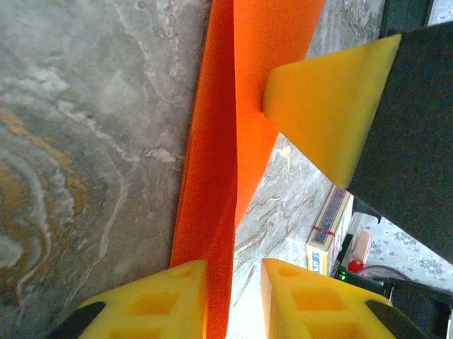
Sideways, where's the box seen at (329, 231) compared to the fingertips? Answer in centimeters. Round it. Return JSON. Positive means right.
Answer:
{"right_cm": 8}
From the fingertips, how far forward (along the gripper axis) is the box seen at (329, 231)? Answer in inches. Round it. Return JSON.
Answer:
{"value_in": 5}
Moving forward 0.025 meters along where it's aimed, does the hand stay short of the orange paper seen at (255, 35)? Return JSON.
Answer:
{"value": true}
